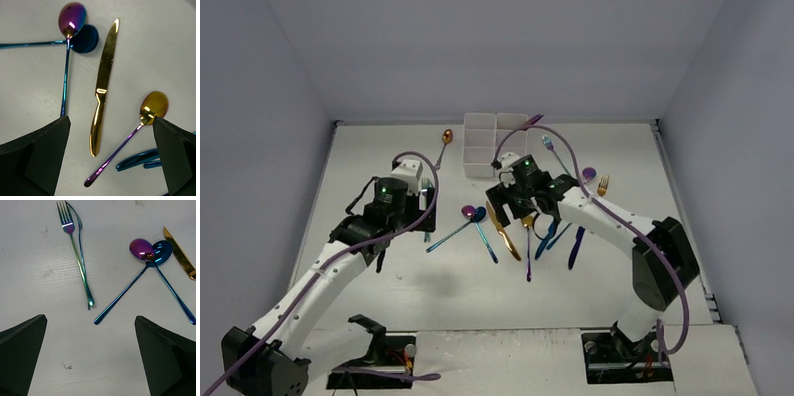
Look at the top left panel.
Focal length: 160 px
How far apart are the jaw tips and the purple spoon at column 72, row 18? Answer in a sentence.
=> The gap between the jaw tips and the purple spoon at column 72, row 18 is about 16 cm.
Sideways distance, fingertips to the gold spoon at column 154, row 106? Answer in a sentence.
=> The TCP must translate sideways to align with the gold spoon at column 154, row 106, by 7 cm to the right.
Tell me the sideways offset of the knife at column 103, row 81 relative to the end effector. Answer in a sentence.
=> The side offset from the fingertips to the knife at column 103, row 81 works out to 1 cm to the left.
